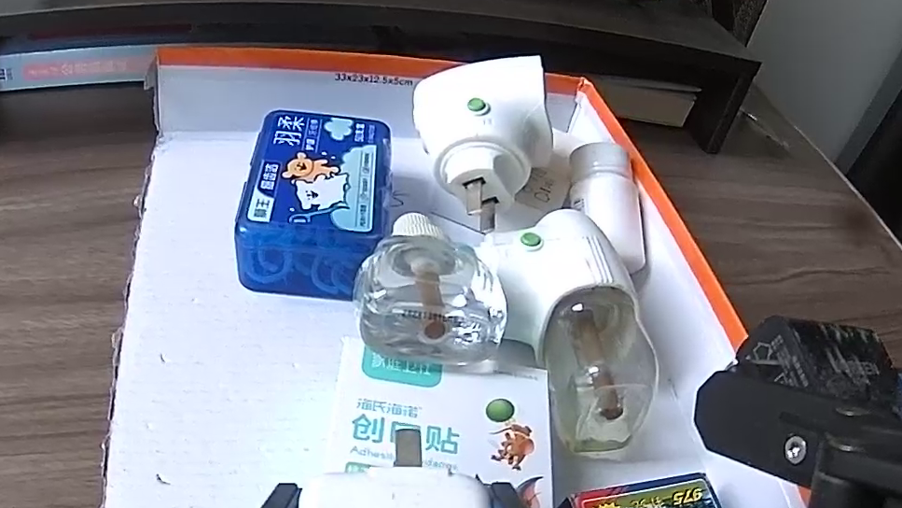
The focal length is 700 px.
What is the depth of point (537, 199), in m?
0.300
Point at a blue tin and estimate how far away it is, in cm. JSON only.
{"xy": [314, 213], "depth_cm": 26.0}
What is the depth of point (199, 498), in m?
0.213
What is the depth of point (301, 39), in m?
0.329
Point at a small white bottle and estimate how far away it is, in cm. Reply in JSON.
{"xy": [607, 198], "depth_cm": 29.1}
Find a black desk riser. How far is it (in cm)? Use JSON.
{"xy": [304, 13], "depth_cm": 30.8}
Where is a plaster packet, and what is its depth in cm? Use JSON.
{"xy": [446, 433], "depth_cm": 20.6}
